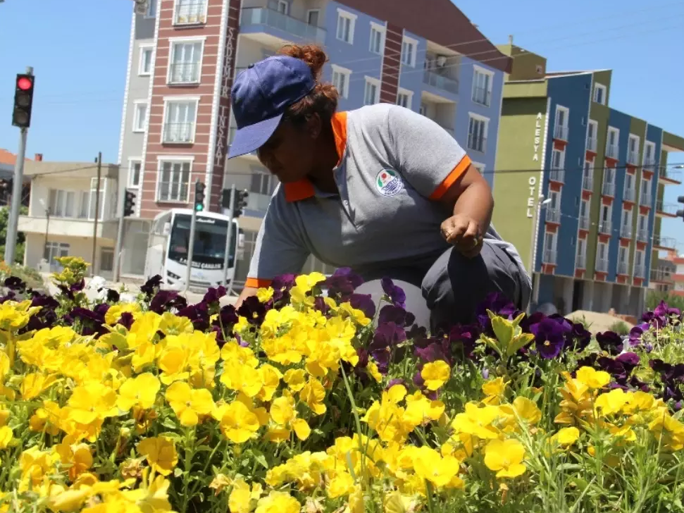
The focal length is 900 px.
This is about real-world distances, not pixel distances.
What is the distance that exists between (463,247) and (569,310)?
2211 inches

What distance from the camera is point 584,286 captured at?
189 ft

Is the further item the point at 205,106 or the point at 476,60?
the point at 476,60

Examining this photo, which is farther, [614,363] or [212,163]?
[212,163]

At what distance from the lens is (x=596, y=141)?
5606 centimetres

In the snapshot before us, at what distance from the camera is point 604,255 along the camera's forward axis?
190 ft

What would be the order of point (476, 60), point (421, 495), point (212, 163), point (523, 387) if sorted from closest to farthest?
point (421, 495) → point (523, 387) → point (212, 163) → point (476, 60)

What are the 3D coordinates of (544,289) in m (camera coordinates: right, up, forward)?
(12.14, -2.00, 53.70)

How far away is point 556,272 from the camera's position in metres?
53.4

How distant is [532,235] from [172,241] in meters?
26.4

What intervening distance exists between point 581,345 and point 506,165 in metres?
51.7

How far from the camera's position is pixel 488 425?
150cm

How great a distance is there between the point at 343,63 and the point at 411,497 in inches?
1610

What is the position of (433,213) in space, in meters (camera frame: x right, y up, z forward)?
(0.34, 0.16, 3.34)

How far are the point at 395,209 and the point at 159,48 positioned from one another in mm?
38183

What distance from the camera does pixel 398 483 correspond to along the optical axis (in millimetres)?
1447

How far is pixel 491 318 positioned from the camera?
204 centimetres

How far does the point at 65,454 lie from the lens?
5.00 feet

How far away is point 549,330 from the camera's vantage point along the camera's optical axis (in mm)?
2308

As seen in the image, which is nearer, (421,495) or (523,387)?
(421,495)

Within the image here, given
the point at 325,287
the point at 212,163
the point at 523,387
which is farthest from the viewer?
the point at 212,163

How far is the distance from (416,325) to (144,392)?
44.0 inches

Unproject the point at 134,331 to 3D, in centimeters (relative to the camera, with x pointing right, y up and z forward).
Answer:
(-43, -15, 185)
